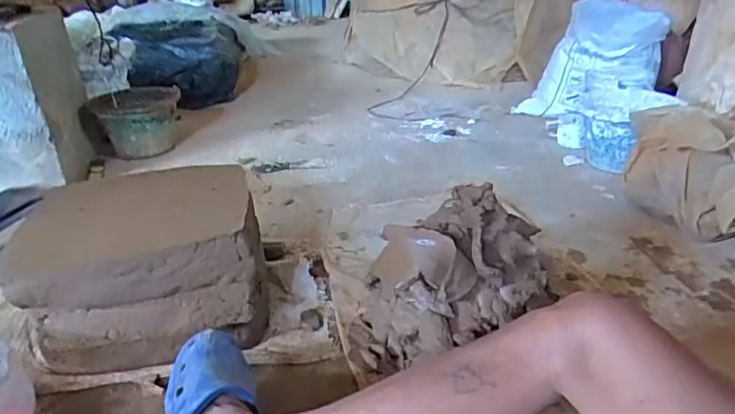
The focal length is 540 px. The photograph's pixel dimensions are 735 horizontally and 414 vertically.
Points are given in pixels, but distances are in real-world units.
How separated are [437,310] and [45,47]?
1298 mm

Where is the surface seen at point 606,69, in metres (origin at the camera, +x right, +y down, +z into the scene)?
(0.661, -0.381, 1.502)

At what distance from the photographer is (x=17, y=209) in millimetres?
1070

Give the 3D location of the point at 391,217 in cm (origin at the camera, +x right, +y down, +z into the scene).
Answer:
(5.3, 2.4, 118.0)

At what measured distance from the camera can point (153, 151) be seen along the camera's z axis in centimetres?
149.9

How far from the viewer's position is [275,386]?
2.497 ft

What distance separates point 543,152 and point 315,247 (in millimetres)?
728

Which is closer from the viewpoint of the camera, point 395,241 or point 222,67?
point 395,241

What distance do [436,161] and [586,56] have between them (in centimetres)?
54.2

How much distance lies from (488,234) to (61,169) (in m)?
1.084

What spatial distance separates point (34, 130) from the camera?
1290 millimetres

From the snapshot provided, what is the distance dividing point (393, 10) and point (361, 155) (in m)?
1.027

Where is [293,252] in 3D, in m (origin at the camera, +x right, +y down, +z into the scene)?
(-0.142, 0.088, 1.040)

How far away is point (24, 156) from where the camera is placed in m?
1.306

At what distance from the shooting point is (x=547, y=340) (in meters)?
0.553

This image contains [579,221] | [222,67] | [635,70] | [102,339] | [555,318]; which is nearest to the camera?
[555,318]

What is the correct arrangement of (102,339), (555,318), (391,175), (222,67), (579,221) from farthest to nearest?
(222,67), (391,175), (579,221), (102,339), (555,318)

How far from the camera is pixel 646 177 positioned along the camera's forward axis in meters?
1.067

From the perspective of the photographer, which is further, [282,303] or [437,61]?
[437,61]

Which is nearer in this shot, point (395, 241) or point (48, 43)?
point (395, 241)

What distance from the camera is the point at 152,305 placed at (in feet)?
2.326

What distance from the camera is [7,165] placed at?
1.308 m

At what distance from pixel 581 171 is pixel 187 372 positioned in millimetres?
1045
